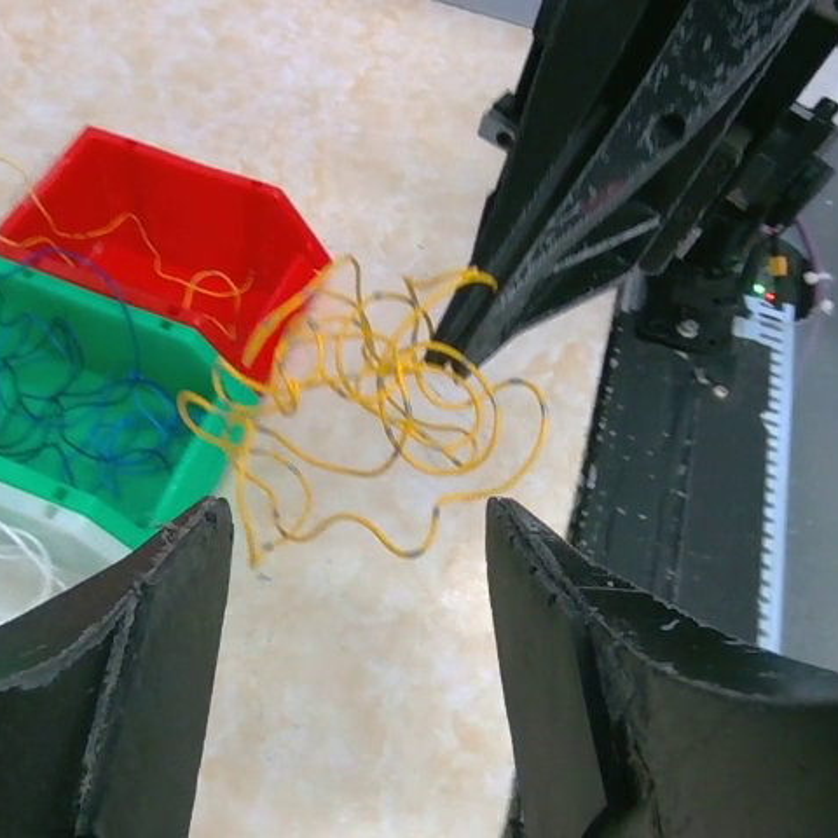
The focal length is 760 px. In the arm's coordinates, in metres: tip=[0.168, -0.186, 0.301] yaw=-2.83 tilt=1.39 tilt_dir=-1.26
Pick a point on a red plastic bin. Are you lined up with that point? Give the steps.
Red plastic bin: at (222, 222)
Going straight down, the gripper lands at: (332, 728)
Error right in the image ≈ -0.081 m
Error up in the image ≈ 0.312 m
Image right, in the arm's axes = (cos(yaw), sin(yaw)) = (cos(-2.83), sin(-2.83)) = (-0.952, -0.307)
Image up, in the arm's axes = (-sin(yaw), cos(yaw)) = (0.307, -0.952)
Move = error right × image right + error up × image up = -0.081 × (-0.952, -0.307) + 0.312 × (0.307, -0.952) = (0.173, -0.272) m
New position = tip + move = (0.168, -0.186) + (0.173, -0.272) = (0.341, -0.458) m
Length of the move = √(0.173² + (-0.272)²) = 0.322 m
Lined up (within 0.02 m)? 0.322 ≥ 0.02, so no
